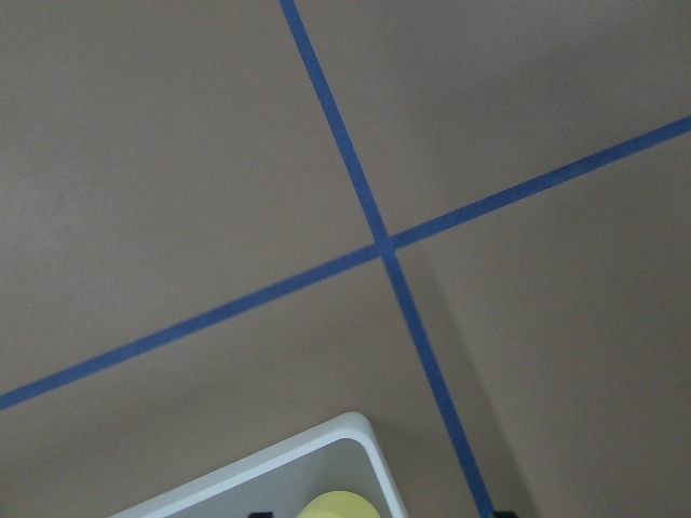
Prompt: Depth to the point at (124, 287), please.
A. 17 cm
B. 36 cm
C. 4 cm
D. 8 cm
Response: B. 36 cm

Prompt: The point at (124, 287) from the point at (466, 367), distance?
A. 13 cm
B. 25 cm
Response: B. 25 cm

Prompt: Does the point at (276, 403) lie beyond 80 cm of the camera?
A. Yes
B. No
Response: B. No

Prompt: Let me know the depth of the point at (511, 275).
A. 34 cm
B. 19 cm
Response: A. 34 cm

Prompt: how far away is the point at (166, 277) from the camera in this shot
A. 12 cm
B. 7 cm
C. 20 cm
D. 36 cm
Response: D. 36 cm

Prompt: How far away does the point at (380, 350) sit from the point where this was shot?
A. 75 cm
B. 34 cm
Response: B. 34 cm

